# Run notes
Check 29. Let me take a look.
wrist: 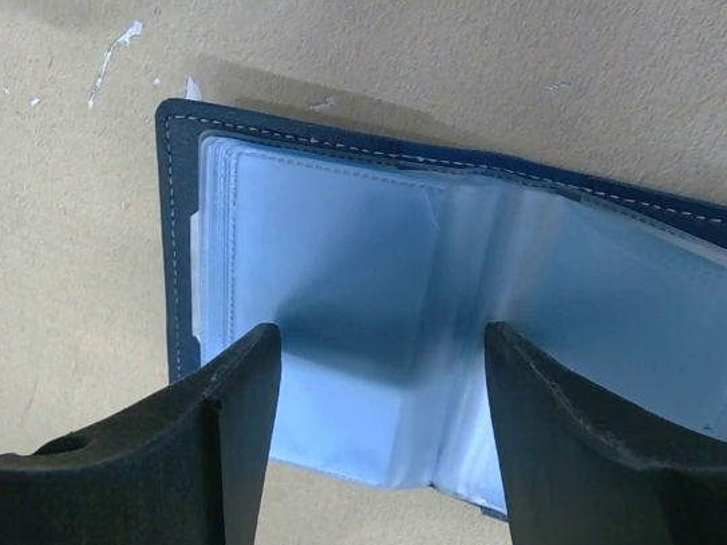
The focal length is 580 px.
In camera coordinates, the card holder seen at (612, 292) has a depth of 13.1 centimetres.
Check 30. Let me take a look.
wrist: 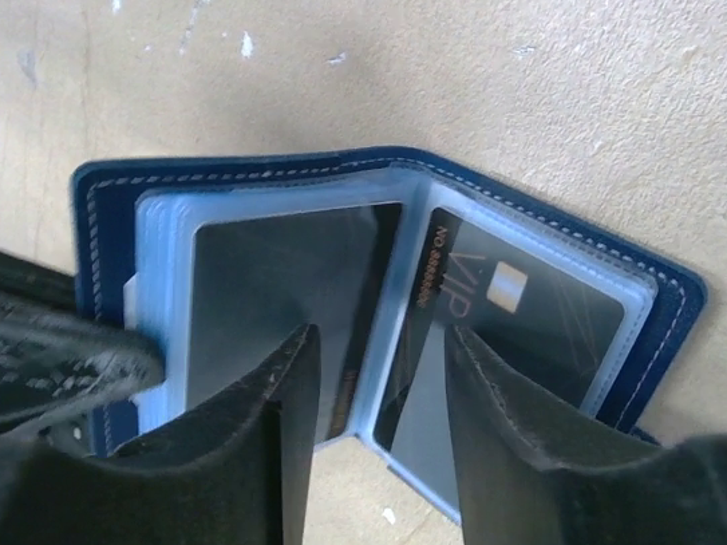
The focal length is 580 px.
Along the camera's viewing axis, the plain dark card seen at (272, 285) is 13.7 centimetres out.
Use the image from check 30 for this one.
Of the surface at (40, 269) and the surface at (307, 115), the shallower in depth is the surface at (40, 269).
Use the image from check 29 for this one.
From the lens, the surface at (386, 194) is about 13.4 centimetres away.
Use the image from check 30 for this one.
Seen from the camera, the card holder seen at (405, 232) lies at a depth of 15.2 centimetres.
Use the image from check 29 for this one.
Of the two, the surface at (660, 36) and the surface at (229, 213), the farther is the surface at (229, 213).
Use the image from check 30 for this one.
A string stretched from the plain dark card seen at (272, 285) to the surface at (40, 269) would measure 5.1 centimetres.
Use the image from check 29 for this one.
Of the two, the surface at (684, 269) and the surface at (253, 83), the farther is the surface at (253, 83).
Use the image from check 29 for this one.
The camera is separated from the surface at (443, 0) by 12.4 centimetres.
